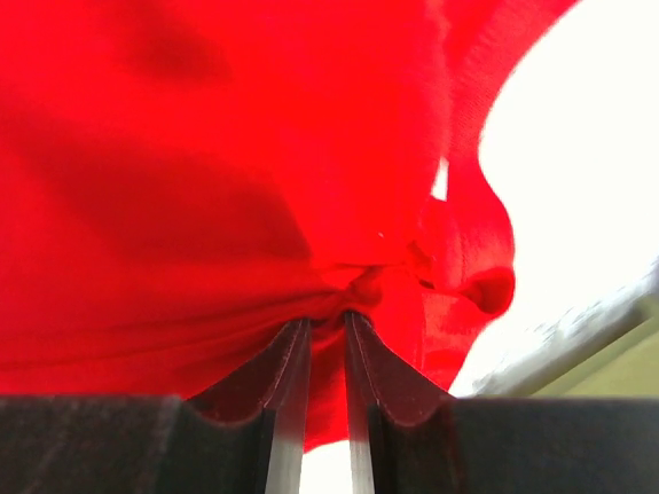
Which one is less deep in the scene, the spot at (x=627, y=249) or the spot at (x=509, y=94)? Tell me briefly. The spot at (x=509, y=94), I think.
Say the depth of the spot at (x=558, y=357). No need to be exact. Tell me briefly. 271 mm or so.
Farther one, the spot at (x=505, y=80) or the spot at (x=249, y=221)? Tell me briefly. Looks like the spot at (x=505, y=80).
